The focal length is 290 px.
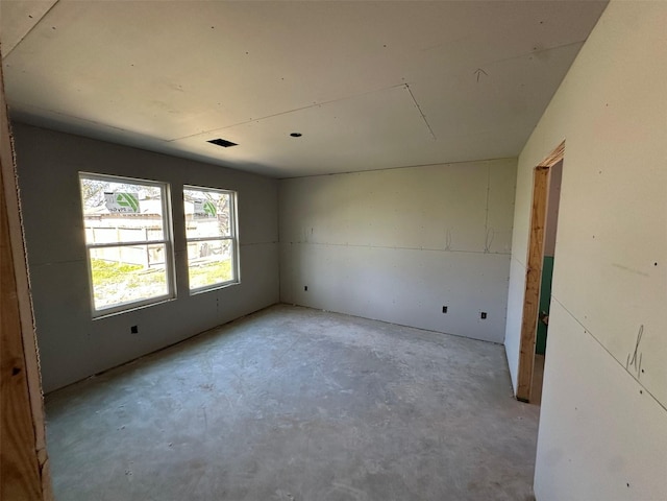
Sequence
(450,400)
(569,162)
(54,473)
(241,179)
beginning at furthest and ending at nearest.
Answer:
(241,179) → (450,400) → (54,473) → (569,162)

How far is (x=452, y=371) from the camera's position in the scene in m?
3.11

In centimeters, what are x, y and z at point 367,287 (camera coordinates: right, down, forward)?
(56, 61, 477)

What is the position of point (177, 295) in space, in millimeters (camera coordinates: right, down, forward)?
(-2045, 595, 3770)

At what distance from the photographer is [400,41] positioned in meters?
1.34

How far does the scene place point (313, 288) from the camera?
210 inches

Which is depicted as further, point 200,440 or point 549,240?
point 549,240

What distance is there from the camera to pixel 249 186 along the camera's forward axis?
4.84 meters

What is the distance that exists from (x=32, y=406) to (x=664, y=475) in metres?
1.39

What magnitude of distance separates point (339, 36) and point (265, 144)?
1918mm

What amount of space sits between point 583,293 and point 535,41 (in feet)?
3.82

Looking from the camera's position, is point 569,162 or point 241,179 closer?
point 569,162

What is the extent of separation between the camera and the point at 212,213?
4.30 metres

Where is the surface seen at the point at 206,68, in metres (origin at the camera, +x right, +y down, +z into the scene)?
(-0.69, -1.00, 1.58)

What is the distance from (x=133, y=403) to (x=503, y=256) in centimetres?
434

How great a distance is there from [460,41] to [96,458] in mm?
3311

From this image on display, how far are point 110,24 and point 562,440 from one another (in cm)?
282

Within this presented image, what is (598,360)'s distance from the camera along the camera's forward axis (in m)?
1.08

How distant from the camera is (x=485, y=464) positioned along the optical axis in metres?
1.92

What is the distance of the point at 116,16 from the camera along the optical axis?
3.93ft

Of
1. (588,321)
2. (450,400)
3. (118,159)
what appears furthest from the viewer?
(118,159)

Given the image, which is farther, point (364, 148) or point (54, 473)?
point (364, 148)

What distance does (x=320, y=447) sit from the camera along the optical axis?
6.78 ft
